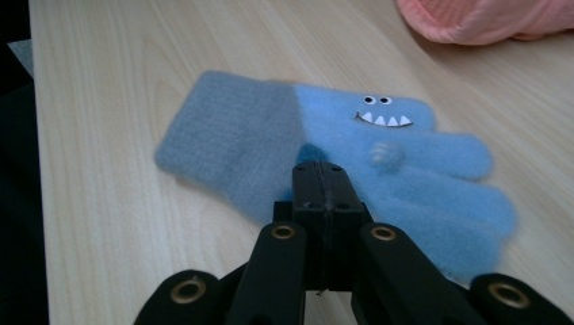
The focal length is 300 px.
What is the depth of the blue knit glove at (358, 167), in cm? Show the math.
Physical size ≈ 14.8 cm
Edge pixels: (178, 115), (512, 212)
Apparent size = sqrt((512 - 178)^2 + (212 - 115)^2) = 348 px
Depth = focal length * physical size / apparent size = 300 * 14.8 / 348 = 12.8 cm
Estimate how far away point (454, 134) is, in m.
0.122
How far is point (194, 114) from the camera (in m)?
0.146
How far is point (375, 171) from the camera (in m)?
0.103
